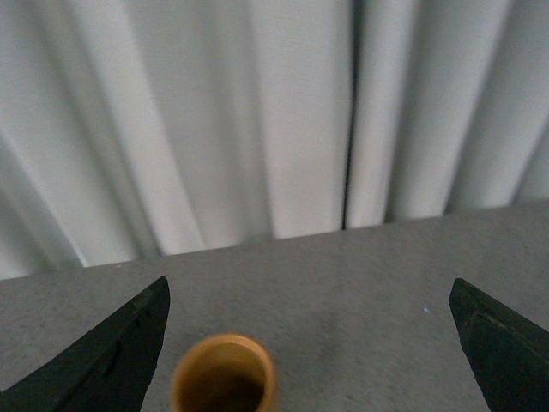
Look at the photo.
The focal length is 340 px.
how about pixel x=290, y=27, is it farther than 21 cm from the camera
Yes.

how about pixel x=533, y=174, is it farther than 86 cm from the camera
No.

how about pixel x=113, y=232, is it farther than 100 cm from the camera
No.

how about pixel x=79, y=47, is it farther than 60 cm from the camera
No.

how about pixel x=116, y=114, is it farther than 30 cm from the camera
Yes.

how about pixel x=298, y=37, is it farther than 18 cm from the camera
Yes.

